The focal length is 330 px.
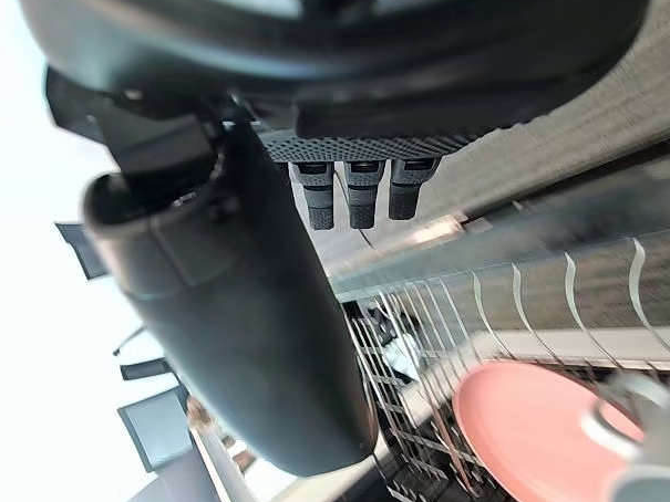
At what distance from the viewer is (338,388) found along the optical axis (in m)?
0.07

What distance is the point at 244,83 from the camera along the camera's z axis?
48 mm

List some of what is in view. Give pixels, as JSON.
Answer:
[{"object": "cup", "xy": [651, 495]}]

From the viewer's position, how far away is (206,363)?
0.186 ft

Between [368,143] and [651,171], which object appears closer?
[368,143]

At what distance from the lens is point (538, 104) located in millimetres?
54

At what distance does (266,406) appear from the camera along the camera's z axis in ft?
0.21

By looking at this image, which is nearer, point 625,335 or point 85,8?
point 85,8

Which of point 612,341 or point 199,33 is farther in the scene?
point 612,341

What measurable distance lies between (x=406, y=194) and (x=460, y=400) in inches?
11.78

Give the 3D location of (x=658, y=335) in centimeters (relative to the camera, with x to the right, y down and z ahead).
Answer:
(25.5, 6.7, 25.7)

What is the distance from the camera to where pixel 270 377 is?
0.06 meters

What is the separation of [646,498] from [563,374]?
11.3 centimetres

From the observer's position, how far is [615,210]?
14.5 centimetres

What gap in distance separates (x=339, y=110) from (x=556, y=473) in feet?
1.39

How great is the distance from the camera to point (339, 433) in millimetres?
73

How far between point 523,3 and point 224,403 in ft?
0.25

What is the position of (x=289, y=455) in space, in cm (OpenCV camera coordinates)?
(-1.0, 4.4, 7.1)
